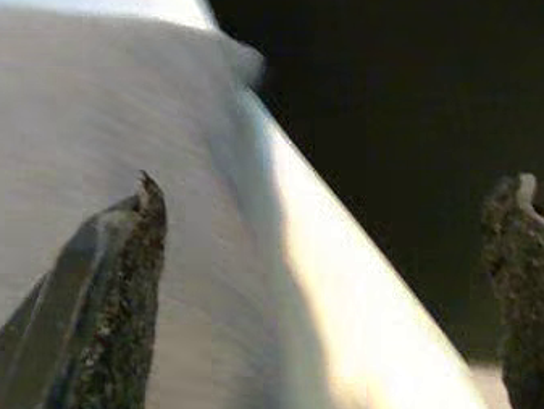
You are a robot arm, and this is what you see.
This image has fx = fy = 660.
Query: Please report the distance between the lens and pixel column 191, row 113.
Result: 0.217 m.
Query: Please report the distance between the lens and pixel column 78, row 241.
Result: 0.093 m.
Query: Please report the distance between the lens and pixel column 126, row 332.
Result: 0.091 m.
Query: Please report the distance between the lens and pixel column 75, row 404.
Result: 0.075 m.
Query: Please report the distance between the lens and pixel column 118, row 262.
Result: 0.087 m.
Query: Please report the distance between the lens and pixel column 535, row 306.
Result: 0.094 m.
